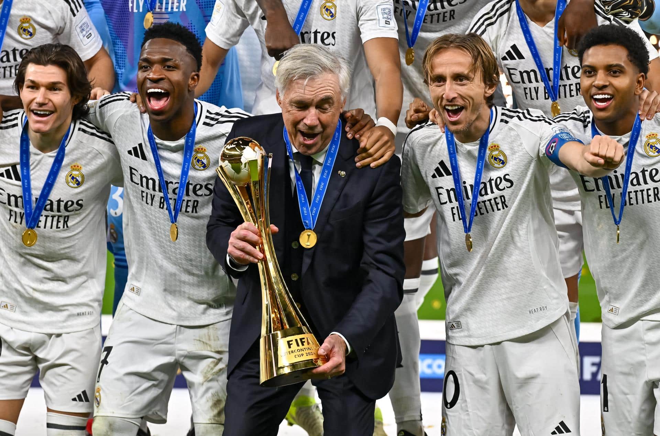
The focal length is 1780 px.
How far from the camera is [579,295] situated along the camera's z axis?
1334cm

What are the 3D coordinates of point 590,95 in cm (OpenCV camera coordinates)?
(113, -54, 775)

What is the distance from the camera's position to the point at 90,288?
8.84 m

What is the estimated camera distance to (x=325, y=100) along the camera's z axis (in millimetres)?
7187

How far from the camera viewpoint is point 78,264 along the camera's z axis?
8742 mm

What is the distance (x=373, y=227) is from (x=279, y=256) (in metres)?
0.41

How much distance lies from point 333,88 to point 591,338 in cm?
590

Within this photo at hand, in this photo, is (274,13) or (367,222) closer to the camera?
(367,222)

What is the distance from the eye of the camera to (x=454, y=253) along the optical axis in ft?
26.2

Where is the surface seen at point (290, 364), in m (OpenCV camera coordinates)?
(-0.14, 0.53, 6.45)

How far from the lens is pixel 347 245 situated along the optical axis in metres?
7.32

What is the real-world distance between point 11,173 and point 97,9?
2.89 meters

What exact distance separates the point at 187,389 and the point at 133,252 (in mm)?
4261

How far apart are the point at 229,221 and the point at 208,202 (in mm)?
807

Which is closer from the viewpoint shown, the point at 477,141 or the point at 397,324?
the point at 477,141

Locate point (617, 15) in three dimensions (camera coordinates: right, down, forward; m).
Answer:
(1.50, -1.06, 9.28)

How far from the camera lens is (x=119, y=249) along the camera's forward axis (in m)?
11.1

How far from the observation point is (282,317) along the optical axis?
6711mm

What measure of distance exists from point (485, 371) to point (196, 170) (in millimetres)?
1651

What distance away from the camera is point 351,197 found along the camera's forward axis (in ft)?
23.8

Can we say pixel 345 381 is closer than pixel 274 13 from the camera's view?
Yes
